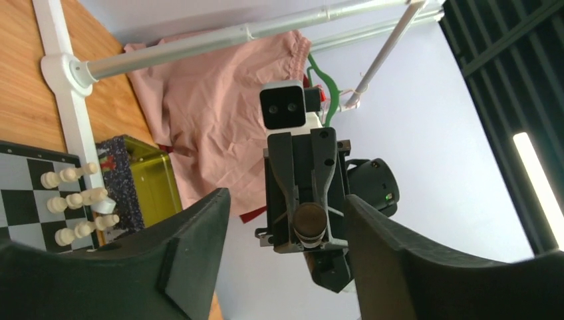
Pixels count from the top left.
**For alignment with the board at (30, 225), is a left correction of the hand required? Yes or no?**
Yes

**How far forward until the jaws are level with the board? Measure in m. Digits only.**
0.033

